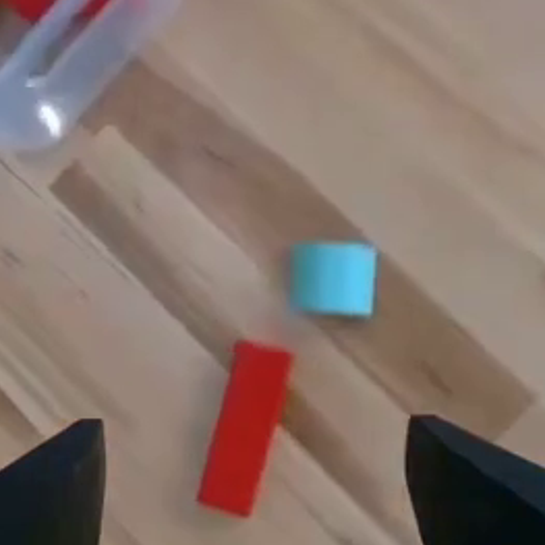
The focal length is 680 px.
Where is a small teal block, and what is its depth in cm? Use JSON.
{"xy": [334, 278], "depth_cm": 29.1}
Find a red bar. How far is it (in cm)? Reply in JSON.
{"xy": [245, 429], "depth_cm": 30.1}
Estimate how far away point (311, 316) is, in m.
0.306
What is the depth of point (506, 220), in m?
0.290
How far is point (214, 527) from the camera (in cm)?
31.2
